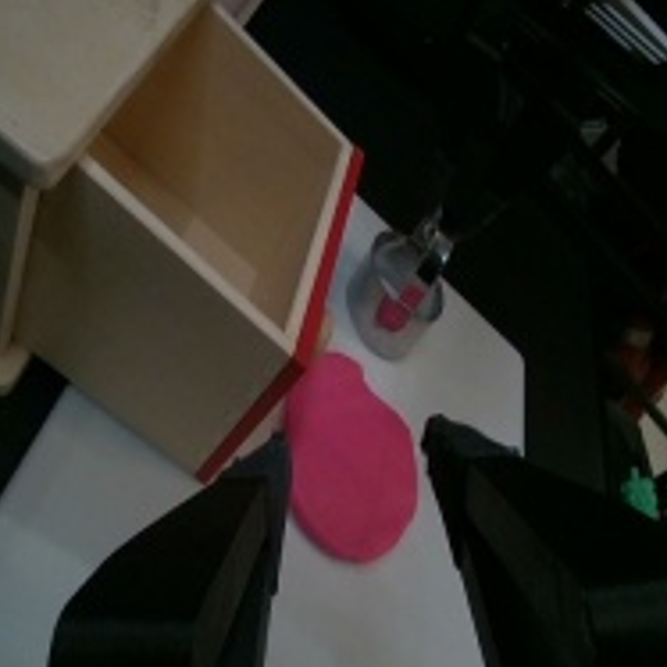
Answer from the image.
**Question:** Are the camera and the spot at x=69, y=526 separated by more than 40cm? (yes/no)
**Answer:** No

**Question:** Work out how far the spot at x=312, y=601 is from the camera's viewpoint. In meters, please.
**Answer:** 0.297

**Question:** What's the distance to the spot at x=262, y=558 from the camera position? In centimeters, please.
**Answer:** 11.8

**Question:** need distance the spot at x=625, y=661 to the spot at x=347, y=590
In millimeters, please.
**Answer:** 258

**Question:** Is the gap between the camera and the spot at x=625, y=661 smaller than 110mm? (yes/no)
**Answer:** Yes

